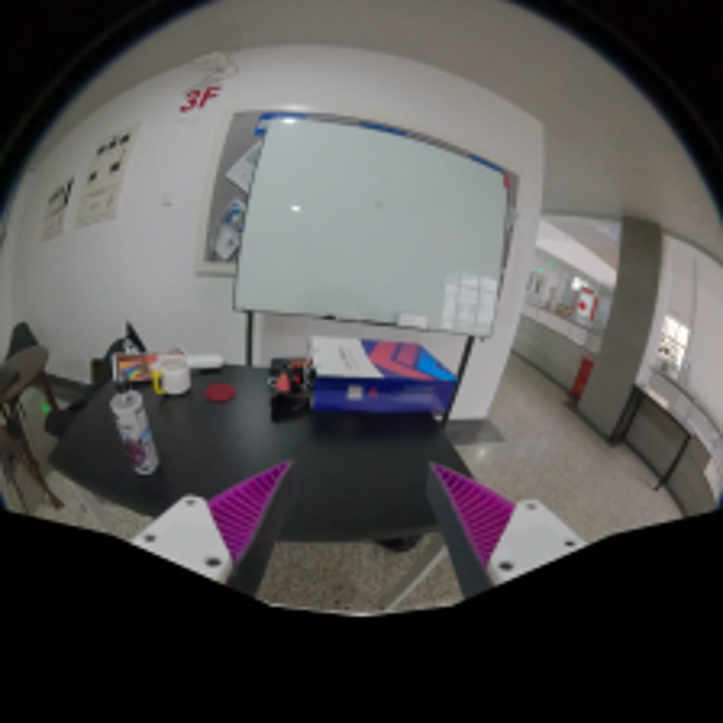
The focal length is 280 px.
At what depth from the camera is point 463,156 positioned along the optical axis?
40.76 inches

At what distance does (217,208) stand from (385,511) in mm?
1582

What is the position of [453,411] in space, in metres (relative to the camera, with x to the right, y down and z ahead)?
(0.721, 0.401, 2.125)

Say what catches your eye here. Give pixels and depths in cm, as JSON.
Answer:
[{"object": "whiteboard", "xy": [372, 221], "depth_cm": 106.6}]

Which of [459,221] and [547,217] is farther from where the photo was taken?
[547,217]

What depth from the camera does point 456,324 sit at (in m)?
1.261

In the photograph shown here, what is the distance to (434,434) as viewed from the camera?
71.1 cm

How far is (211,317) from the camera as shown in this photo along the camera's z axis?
147.9cm

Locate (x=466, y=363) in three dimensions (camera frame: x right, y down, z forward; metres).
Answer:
(0.583, 0.014, 1.506)

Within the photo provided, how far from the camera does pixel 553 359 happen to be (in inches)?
148.43

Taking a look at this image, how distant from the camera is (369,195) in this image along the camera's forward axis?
1.032 m

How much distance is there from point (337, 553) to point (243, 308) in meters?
1.141

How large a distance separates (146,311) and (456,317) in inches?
70.57

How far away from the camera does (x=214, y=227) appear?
1267 millimetres

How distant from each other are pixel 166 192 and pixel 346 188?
1131 millimetres

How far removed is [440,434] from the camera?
71.1 cm

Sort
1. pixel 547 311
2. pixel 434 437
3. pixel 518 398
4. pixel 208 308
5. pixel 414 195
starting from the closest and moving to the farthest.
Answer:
pixel 434 437 → pixel 414 195 → pixel 208 308 → pixel 518 398 → pixel 547 311

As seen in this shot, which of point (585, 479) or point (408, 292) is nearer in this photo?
point (408, 292)
